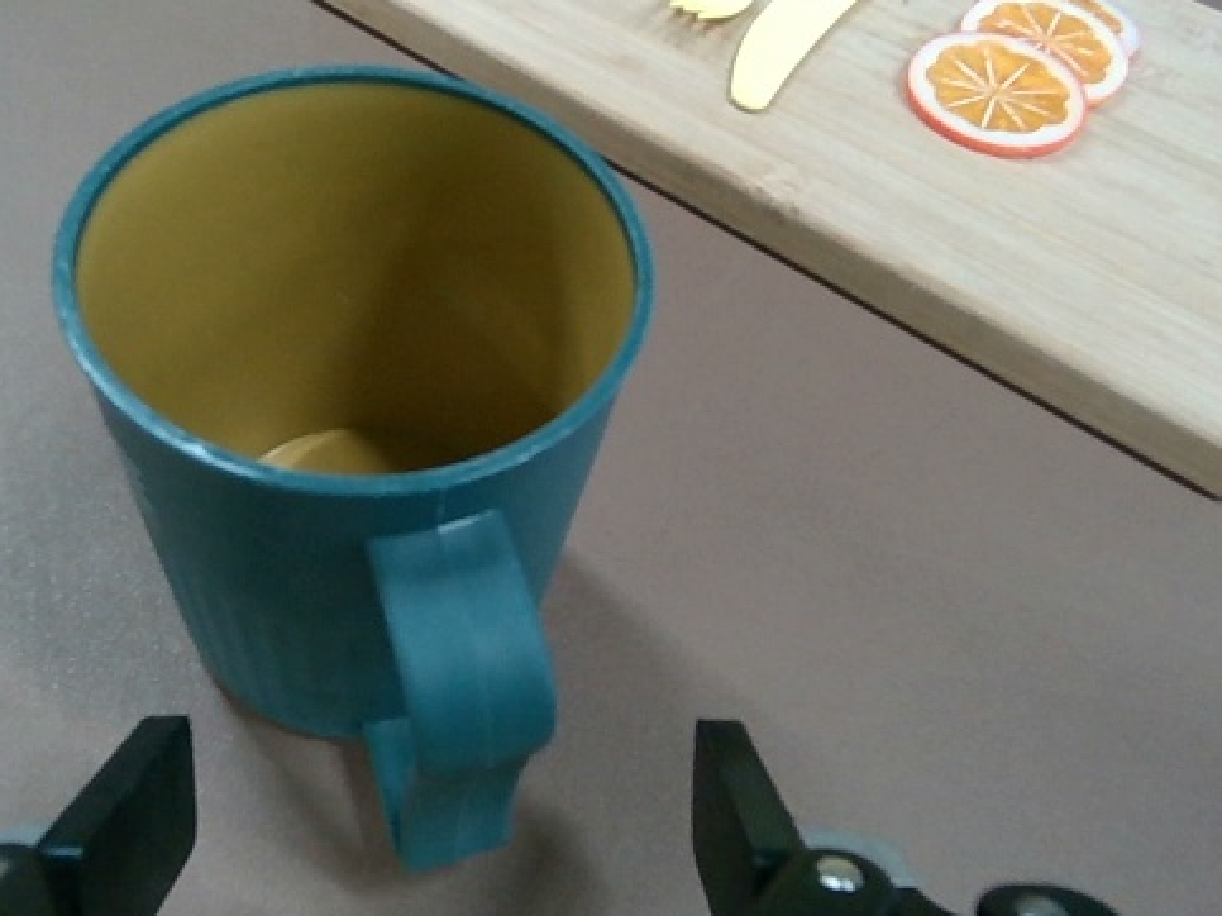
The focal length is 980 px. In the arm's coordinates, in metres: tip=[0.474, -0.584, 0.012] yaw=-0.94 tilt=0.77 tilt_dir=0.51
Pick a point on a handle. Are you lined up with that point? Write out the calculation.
Handle: pixel (459, 684)
Spot straight below the gripper: (442, 786)
Offset right in the image ≈ -0.001 m
Offset up in the image ≈ -0.008 m, after correcting for the viewing angle (in raw pixels, the point is above the landing spot)
Image right, in the arm's axes = (cos(yaw), sin(yaw)) = (cos(-0.94), sin(-0.94)) = (0.590, -0.808)
Image up, in the arm's axes = (-sin(yaw), cos(yaw)) = (0.808, 0.590)
Move = offset right × image right + offset up × image up = -0.001 × (0.590, -0.808) + (-0.008) × (0.808, 0.590) = (-0.007, -0.004) m
Target = tip + move = (0.474, -0.584) + (-0.007, -0.004) = (0.467, -0.588) m
Length of the move = √((-0.007)² + (-0.004)²) = 0.008 m
Lined up (within 0.02 m)? 0.008 < 0.02, so yes
